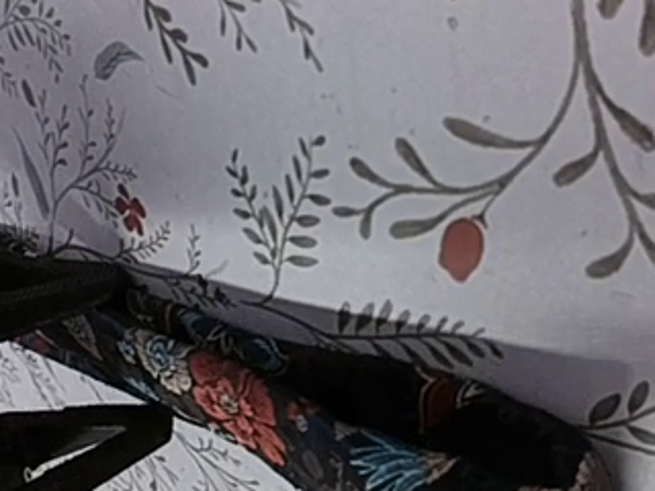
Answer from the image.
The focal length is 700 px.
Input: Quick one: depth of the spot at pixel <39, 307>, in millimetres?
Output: about 171 mm
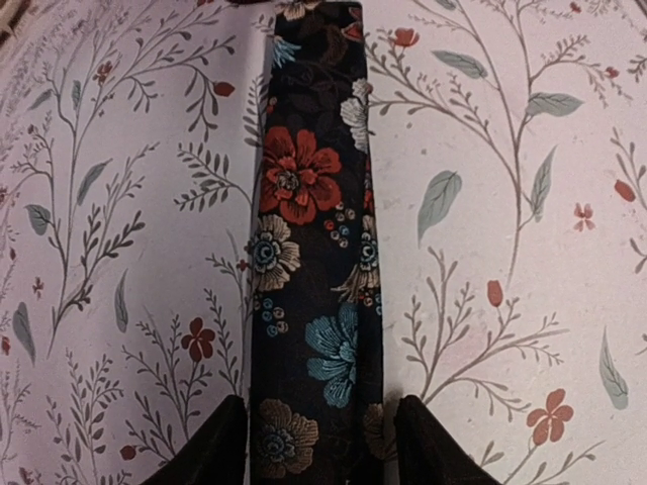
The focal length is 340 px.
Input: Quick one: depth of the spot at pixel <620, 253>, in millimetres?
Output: about 91 mm
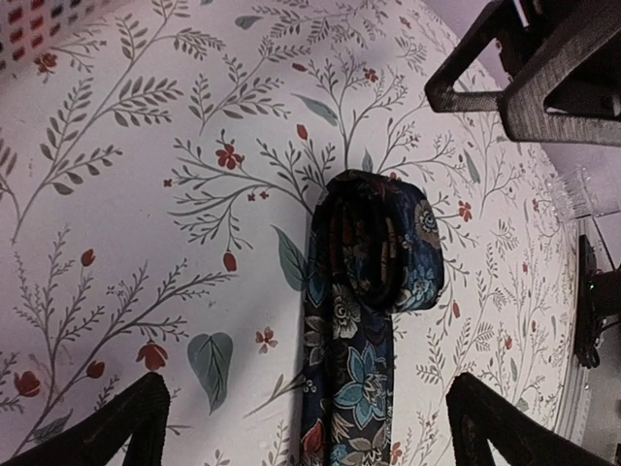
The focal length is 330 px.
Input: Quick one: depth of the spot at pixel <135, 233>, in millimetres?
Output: about 125 mm
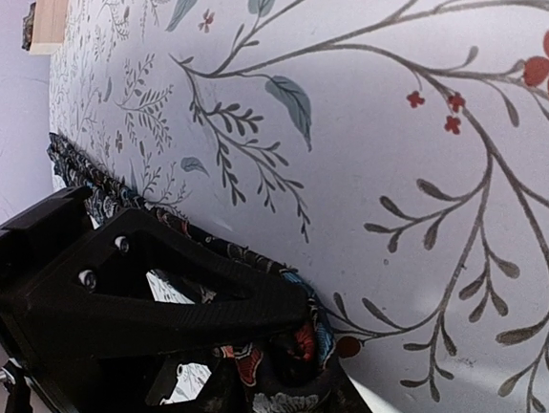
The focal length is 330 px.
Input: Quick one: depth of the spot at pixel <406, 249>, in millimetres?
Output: about 76 mm
